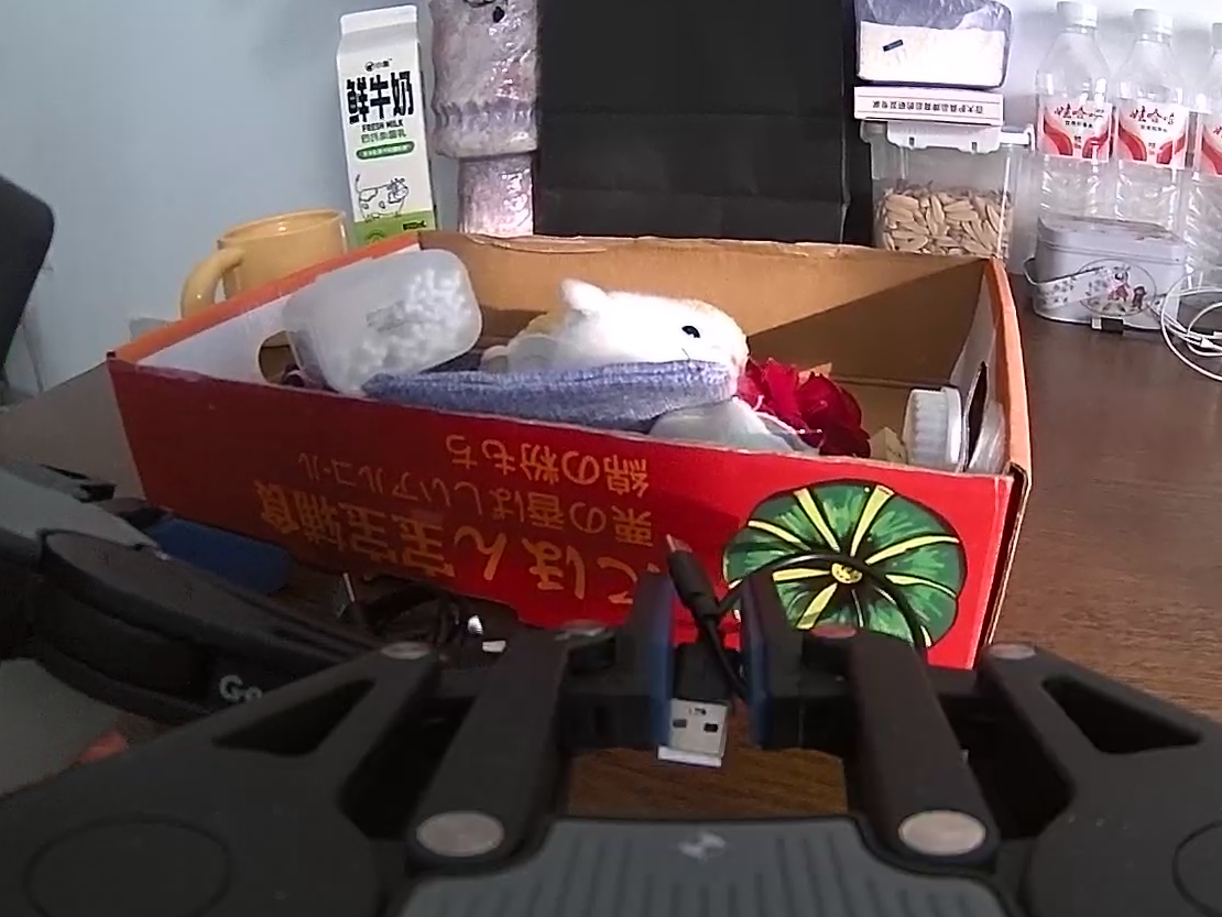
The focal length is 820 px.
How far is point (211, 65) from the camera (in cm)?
90.0
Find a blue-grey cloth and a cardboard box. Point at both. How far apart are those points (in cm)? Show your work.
Blue-grey cloth: pixel (621, 397), depth: about 21.3 cm
Cardboard box: pixel (535, 517), depth: about 21.5 cm
Difference in the image plane: about 4.0 cm
Depth difference = 21.5 - 21.3 = 0.2 cm
Distance = sqrt(difference in the image plane^2 + depth difference^2) = sqrt(4.0^2 + 0.2^2) = 4.0 cm
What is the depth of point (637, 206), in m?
0.63
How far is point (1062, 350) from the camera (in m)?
0.46
